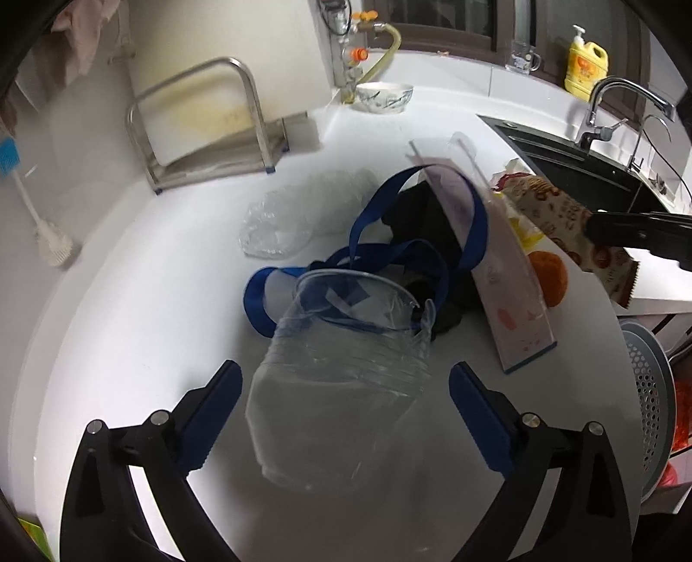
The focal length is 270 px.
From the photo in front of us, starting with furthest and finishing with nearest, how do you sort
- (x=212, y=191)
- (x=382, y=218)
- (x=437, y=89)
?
1. (x=437, y=89)
2. (x=212, y=191)
3. (x=382, y=218)

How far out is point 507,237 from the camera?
0.16 metres

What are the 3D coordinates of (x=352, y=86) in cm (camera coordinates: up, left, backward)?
(46.0, -1.4, -47.2)

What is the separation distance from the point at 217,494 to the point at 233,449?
0.106 ft

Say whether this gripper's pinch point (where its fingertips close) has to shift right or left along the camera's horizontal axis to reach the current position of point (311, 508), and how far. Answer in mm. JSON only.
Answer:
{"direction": "left", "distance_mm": 18}

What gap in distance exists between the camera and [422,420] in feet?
0.42

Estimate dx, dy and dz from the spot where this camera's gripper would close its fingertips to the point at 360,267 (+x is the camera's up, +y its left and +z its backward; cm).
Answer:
(4.9, -0.9, -4.3)

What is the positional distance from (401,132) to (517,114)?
0.42m

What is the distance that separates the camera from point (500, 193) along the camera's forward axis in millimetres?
151

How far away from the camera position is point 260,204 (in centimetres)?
25.0

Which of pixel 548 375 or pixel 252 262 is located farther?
pixel 252 262

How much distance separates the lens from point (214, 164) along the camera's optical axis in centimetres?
30.6

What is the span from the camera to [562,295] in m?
0.15

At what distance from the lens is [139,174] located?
0.947ft

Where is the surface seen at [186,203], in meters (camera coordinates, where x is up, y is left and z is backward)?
(0.115, 0.213, -0.293)

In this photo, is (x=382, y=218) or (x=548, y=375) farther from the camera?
(x=382, y=218)

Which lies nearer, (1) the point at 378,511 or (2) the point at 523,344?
(1) the point at 378,511

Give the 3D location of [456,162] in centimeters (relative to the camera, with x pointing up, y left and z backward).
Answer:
(9.5, -8.3, -16.9)

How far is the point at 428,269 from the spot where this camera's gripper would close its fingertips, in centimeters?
7.5

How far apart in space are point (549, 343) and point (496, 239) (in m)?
0.08

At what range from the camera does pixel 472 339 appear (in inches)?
6.04

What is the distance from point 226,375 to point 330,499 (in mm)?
84

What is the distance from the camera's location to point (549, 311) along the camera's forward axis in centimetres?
15.8

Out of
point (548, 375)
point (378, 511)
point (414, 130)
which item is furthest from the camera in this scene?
point (414, 130)

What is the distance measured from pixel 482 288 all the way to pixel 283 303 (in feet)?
0.44

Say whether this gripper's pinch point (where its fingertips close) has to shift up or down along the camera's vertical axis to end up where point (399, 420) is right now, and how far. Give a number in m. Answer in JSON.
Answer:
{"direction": "down", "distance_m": 0.036}

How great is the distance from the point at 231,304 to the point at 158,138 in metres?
0.30
